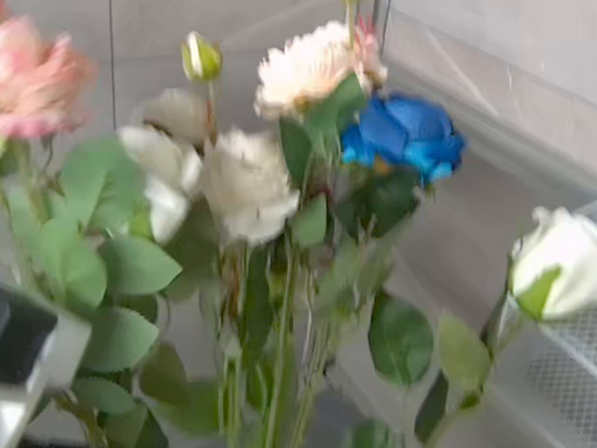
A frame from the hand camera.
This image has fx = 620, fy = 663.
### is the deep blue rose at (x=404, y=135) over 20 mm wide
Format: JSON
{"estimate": true}

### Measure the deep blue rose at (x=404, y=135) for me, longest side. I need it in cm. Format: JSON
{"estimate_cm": 6.7}

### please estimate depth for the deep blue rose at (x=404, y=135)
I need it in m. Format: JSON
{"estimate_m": 0.360}

